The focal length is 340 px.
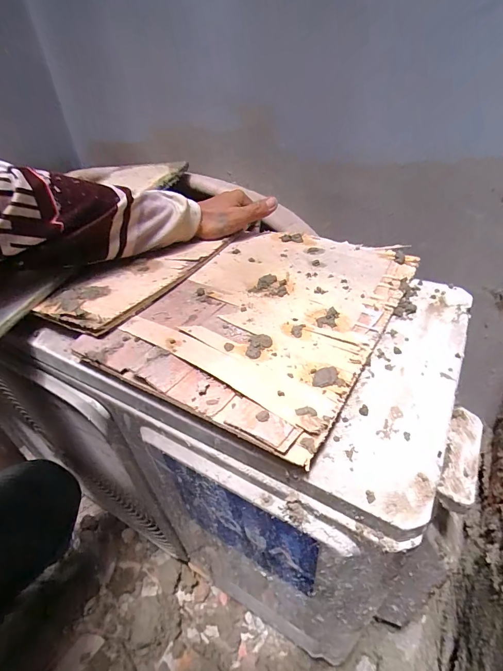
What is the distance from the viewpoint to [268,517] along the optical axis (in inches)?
10.61

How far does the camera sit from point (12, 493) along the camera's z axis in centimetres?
47.8

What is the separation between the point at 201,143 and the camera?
0.545 m

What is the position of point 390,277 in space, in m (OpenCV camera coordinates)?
(0.151, -0.063, 0.370)

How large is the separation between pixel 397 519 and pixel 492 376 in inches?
20.55

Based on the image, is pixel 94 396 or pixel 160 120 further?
pixel 160 120

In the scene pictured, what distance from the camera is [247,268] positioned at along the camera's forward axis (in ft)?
1.343

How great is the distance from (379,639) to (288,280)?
59.8 centimetres

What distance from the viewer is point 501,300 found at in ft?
1.735

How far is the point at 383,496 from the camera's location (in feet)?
0.690

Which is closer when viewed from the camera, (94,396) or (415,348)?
(415,348)

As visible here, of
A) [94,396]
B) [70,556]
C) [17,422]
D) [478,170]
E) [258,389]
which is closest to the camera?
[258,389]

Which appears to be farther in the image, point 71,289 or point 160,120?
point 160,120

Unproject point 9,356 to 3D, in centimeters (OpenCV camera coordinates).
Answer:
(-27.5, 2.4, 38.9)

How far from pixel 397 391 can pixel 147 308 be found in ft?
0.807

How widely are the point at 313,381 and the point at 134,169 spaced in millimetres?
586

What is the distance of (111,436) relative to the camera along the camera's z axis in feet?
1.203

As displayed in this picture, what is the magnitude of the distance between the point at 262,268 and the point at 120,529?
63.7cm

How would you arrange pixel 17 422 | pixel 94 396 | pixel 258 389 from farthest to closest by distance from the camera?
pixel 17 422 → pixel 94 396 → pixel 258 389

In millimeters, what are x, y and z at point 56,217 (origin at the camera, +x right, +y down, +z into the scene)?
(-191, -115, 336)

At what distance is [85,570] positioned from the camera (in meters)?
0.658

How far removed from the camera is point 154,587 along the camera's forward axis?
2.012 ft

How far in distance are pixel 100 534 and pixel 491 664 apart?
66.8 centimetres
